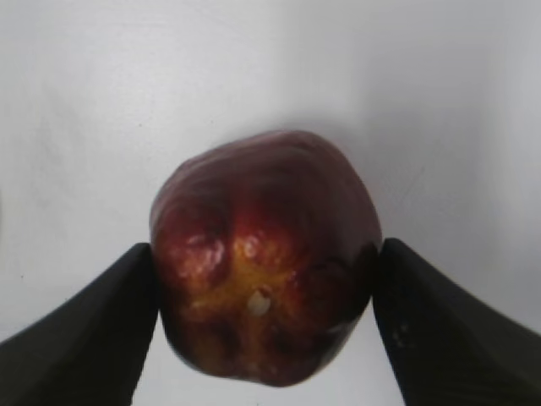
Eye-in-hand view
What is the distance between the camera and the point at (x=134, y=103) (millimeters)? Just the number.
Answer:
151
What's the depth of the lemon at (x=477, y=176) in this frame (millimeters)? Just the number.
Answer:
Not in this picture
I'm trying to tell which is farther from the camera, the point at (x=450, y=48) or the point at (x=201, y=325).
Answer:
point at (x=450, y=48)
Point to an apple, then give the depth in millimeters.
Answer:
(x=264, y=204), 96mm
